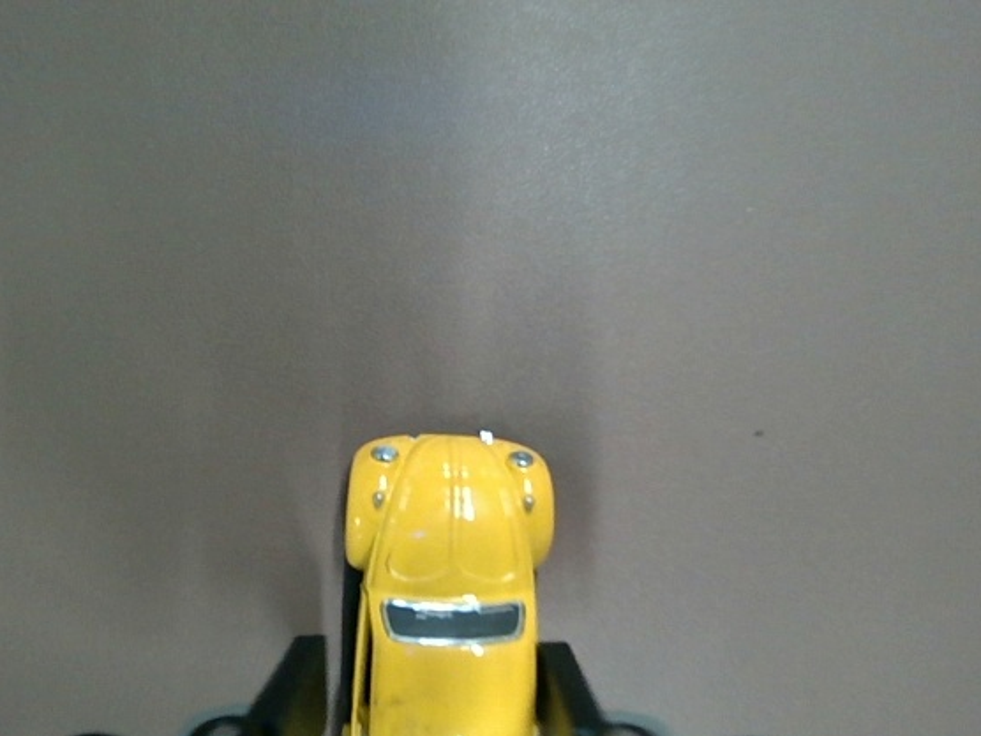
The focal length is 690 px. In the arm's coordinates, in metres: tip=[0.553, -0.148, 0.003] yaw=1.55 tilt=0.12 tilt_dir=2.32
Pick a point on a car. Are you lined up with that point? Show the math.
Car: at (445, 618)
Going straight down, the gripper lands at: (435, 674)
Gap right in the image: about 0.002 m
Gap up in the image: about 0.024 m
Image right, in the arm's axes = (cos(yaw), sin(yaw)) = (cos(1.55), sin(1.55)) = (0.021, 1.000)
Image up, in the arm's axes = (-sin(yaw), cos(yaw)) = (-1.000, 0.021)
Move = gap right * image right + gap up * image up = 0.002 * (0.021, 1.000) + 0.024 * (-1.000, 0.021) = (-0.024, 0.003) m
Target = tip + move = (0.553, -0.148) + (-0.024, 0.003) = (0.529, -0.145) m
Distance to move = sqrt((-0.024)^2 + 0.003^2) = 0.024 m
Lined up (within 0.02 m)? 0.024 >= 0.02, so no
